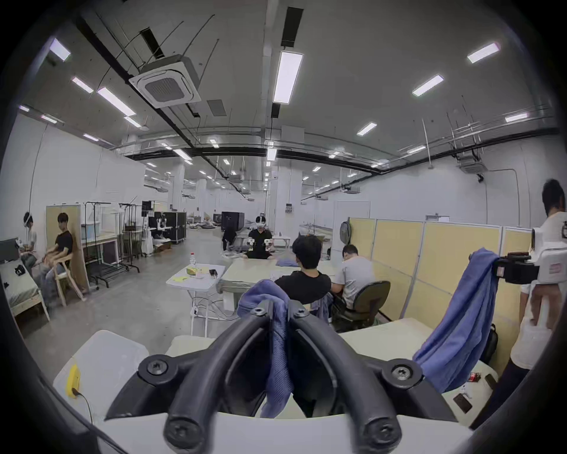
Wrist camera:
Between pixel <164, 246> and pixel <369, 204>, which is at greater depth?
pixel <164, 246>
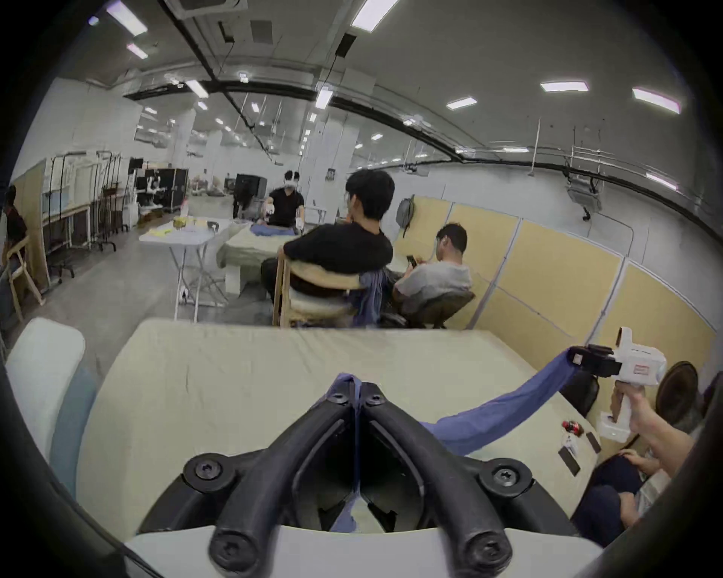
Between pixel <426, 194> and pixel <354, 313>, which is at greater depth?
pixel <426, 194>
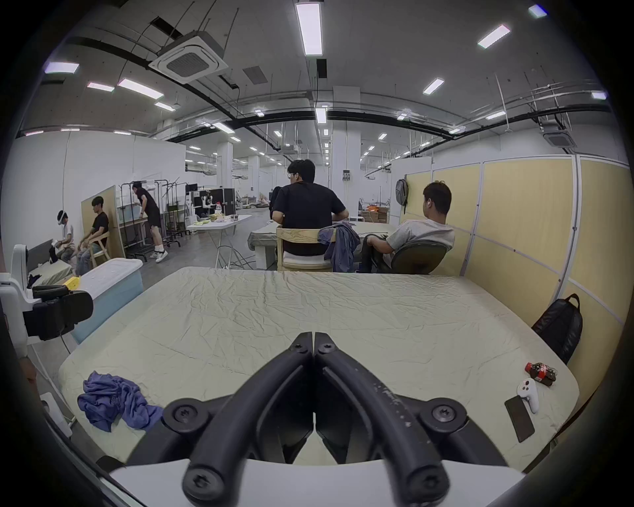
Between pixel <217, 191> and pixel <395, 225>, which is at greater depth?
pixel <217, 191>
